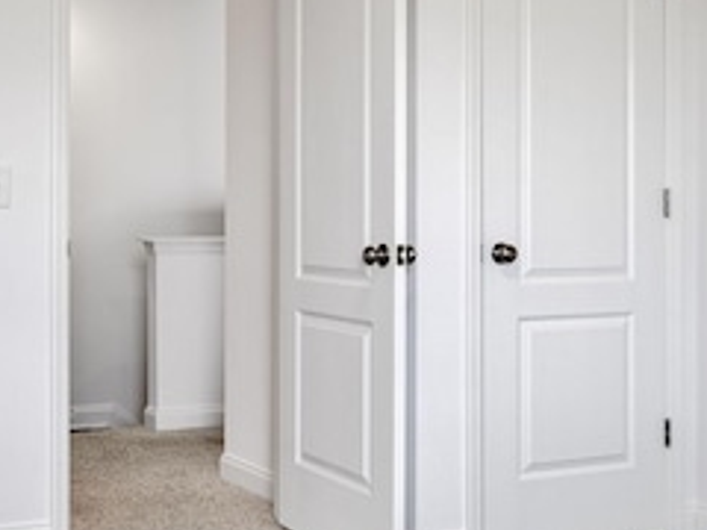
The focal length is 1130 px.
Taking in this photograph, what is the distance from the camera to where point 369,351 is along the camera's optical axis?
332 cm

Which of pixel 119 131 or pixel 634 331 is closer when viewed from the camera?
pixel 634 331

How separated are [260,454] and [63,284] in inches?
46.5

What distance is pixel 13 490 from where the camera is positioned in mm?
3391

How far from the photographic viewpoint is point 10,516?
3.39 m

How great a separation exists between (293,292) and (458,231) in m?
0.61

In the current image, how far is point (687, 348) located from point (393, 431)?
122cm

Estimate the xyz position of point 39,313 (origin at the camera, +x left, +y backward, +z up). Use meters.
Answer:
(0.97, -3.42, -0.15)

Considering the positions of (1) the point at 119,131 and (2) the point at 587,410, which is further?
(1) the point at 119,131

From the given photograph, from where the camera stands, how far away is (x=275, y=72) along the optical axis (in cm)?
410

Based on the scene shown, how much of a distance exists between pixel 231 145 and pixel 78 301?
187cm

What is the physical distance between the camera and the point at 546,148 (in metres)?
3.56

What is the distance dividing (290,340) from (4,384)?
93 centimetres

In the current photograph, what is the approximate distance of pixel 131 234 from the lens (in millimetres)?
5996

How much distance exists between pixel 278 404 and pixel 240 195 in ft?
2.81

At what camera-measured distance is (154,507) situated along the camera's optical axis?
4.00 metres

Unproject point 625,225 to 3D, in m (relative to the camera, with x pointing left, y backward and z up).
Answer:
(-0.86, -3.72, 0.13)

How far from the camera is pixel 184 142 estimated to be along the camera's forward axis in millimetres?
6113

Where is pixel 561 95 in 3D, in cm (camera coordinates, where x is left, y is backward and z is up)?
(-64, -358, 53)

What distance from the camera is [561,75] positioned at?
3575 millimetres
